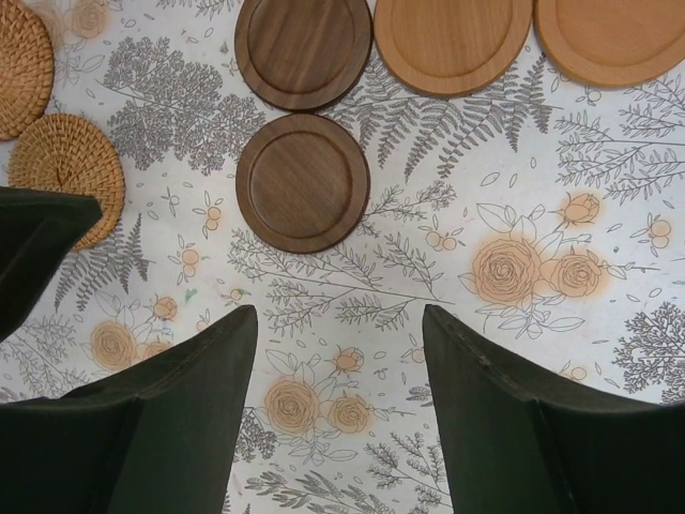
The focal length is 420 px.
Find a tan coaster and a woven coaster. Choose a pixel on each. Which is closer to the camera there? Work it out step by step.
Tan coaster: pixel (445, 47), depth ~ 24.7 cm
Woven coaster: pixel (62, 154), depth ~ 30.3 cm
Compare the depths: 24.7 < 30.3
Answer: tan coaster
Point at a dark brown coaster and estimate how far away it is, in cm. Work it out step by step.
Location: (303, 179)
Edge pixels: (254, 135), (350, 232)
Size in the image = sqrt((350 - 254)**2 + (232 - 135)**2) = 136 px
True size ~ 8.9 cm
Depth = focal length * true size / size in the image = 420 * 8.9 / 136 = 27.5 cm
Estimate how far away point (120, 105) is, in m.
0.297
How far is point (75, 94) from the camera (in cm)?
30.3
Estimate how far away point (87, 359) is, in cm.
32.6
